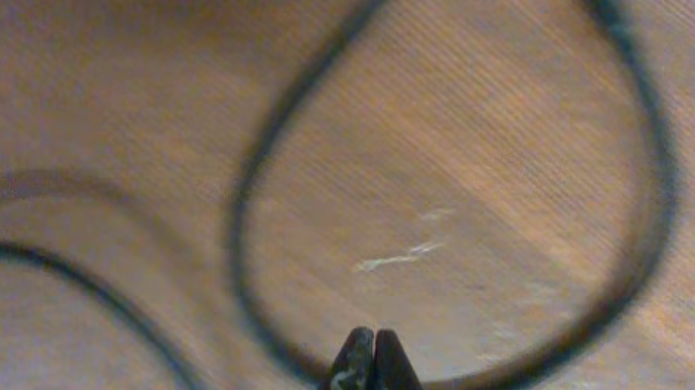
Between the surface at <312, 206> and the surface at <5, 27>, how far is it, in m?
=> 0.115
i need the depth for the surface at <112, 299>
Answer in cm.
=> 16.3
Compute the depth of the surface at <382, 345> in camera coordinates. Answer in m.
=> 0.083
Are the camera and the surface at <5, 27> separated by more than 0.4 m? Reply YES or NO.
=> NO
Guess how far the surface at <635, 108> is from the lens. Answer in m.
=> 0.158
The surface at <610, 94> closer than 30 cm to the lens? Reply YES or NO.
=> YES
